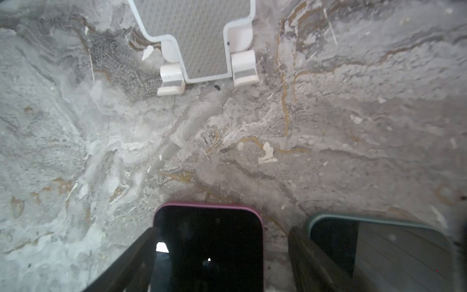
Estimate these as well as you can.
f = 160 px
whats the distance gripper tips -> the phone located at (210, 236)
0.4 inches
